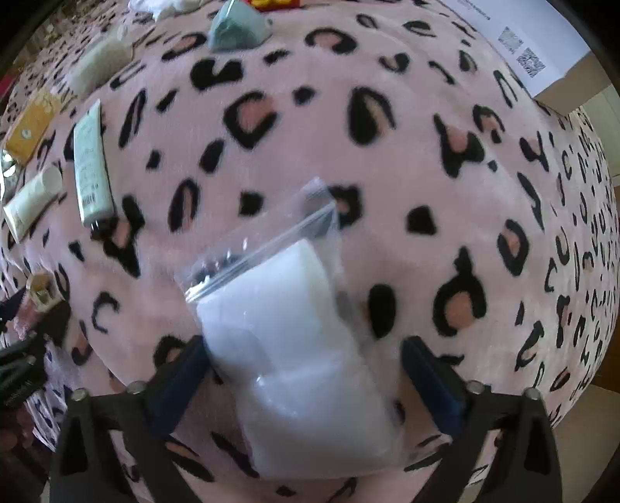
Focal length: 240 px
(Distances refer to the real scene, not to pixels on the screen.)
point (253, 400)–point (360, 336) distance - 5.6 cm
point (381, 74) distance from lens - 9.6 cm
distance between point (287, 300) and point (189, 314) - 5.6 cm
